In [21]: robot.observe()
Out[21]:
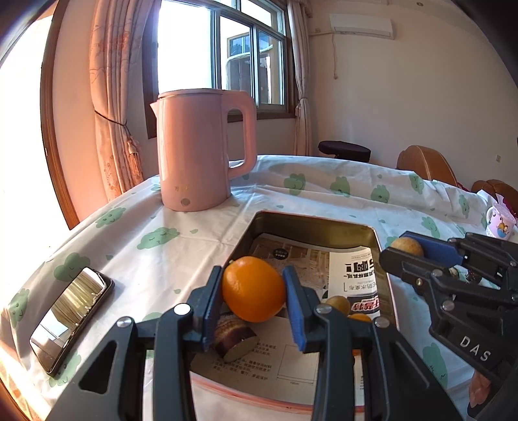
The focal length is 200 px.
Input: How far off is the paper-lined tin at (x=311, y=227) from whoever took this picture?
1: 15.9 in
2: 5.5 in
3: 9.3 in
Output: 3: 9.3 in
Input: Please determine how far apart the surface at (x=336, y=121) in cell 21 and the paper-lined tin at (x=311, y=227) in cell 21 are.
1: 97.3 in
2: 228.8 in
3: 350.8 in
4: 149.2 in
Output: 1: 97.3 in
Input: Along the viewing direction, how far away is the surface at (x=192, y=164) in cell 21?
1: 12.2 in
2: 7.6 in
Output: 1: 12.2 in
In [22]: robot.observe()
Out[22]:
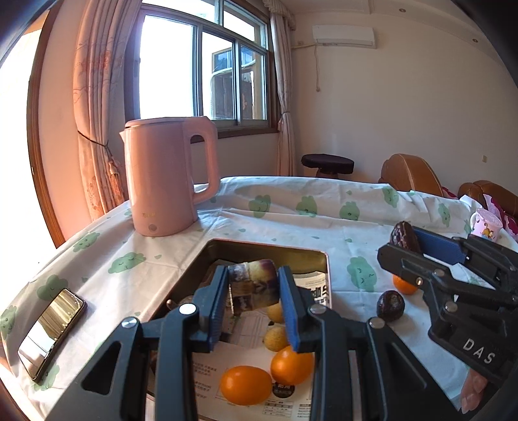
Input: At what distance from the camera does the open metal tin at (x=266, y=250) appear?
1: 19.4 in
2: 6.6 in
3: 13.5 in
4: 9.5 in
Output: 4: 9.5 in
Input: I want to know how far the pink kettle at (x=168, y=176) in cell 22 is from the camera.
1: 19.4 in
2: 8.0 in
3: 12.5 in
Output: 3: 12.5 in
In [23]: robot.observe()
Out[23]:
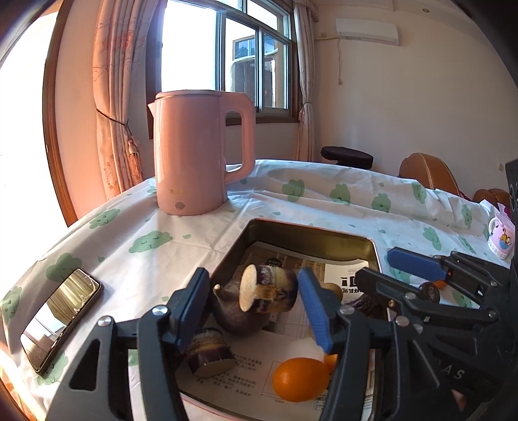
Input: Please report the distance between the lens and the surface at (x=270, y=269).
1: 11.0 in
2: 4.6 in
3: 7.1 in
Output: 2: 4.6 in
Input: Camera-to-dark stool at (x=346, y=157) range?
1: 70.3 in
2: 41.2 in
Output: 1: 70.3 in
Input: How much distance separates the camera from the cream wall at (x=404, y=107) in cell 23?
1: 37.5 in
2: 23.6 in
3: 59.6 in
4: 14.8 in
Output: 3: 59.6 in
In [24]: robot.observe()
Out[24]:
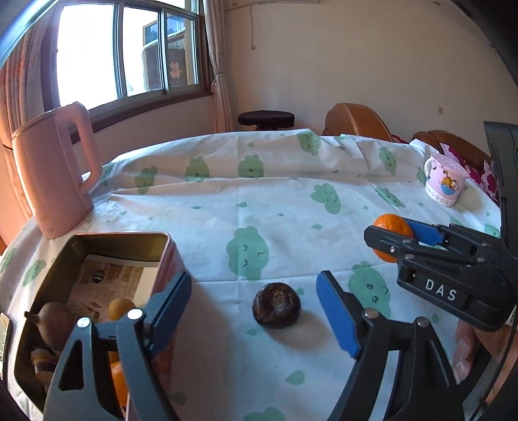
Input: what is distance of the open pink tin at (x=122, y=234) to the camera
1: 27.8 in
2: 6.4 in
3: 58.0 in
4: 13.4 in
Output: 2: 6.4 in
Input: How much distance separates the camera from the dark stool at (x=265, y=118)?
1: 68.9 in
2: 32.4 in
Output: 1: 68.9 in
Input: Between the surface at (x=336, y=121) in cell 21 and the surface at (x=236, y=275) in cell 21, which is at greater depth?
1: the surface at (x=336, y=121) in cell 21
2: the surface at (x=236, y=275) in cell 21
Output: 1: the surface at (x=336, y=121) in cell 21
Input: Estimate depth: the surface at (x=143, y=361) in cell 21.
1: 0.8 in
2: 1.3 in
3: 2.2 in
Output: 3: 2.2 in
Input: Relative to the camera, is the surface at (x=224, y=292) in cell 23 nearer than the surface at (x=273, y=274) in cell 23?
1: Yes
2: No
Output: 2: No
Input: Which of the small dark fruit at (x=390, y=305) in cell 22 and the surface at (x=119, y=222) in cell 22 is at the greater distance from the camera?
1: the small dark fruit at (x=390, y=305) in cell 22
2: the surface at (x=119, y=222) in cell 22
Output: 2: the surface at (x=119, y=222) in cell 22
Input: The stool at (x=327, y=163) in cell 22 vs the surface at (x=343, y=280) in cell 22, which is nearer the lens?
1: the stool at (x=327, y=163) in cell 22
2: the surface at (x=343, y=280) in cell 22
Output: 2: the surface at (x=343, y=280) in cell 22
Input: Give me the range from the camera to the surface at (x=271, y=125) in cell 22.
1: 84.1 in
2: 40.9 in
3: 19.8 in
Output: 1: 84.1 in
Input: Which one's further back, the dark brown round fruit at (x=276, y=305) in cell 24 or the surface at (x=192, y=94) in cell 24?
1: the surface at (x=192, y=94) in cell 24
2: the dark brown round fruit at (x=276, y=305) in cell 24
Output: 1: the surface at (x=192, y=94) in cell 24
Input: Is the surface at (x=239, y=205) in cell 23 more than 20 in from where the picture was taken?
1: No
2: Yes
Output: 1: No
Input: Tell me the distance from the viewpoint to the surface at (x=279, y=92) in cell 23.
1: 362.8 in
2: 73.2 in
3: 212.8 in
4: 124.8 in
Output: 2: 73.2 in
